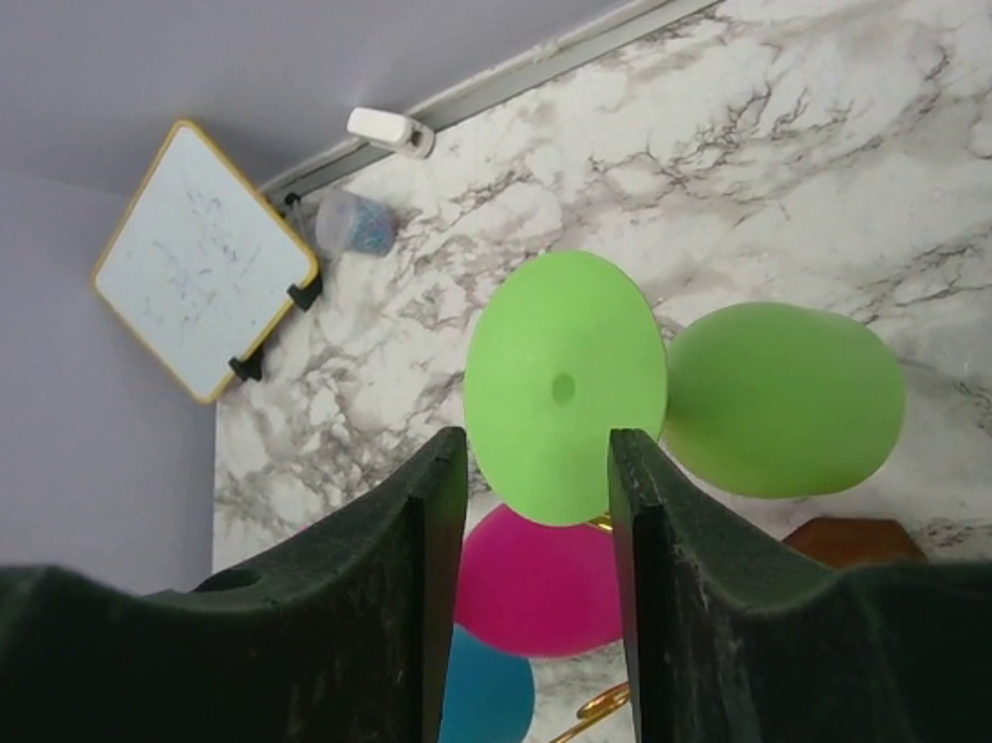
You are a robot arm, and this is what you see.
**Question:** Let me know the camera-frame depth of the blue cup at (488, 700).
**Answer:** roughly 37 cm

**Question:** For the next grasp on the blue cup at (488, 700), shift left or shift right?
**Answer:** left

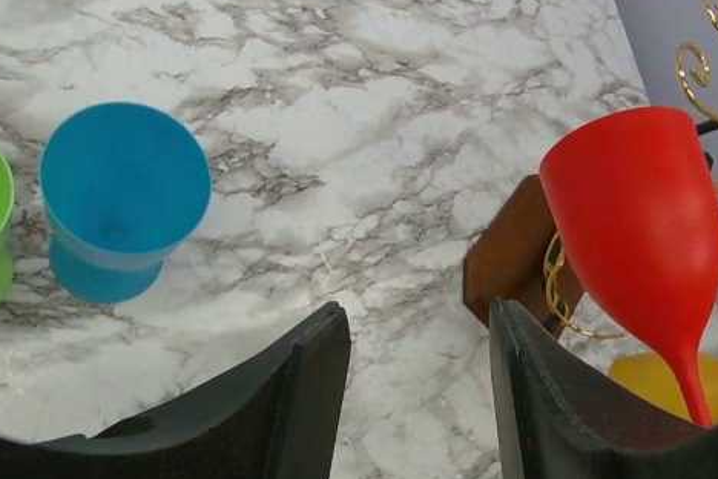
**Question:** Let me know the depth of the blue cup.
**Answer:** roughly 37 cm

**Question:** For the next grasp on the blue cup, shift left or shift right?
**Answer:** left

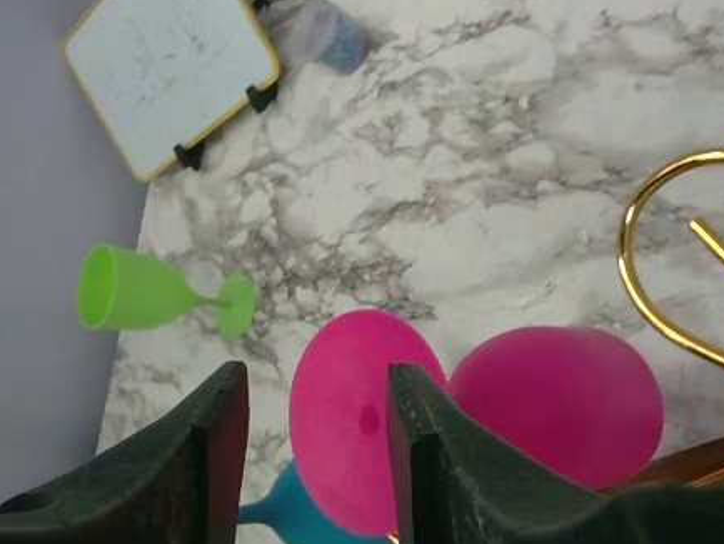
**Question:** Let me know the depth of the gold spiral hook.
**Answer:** roughly 42 cm

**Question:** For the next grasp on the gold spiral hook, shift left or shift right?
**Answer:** right

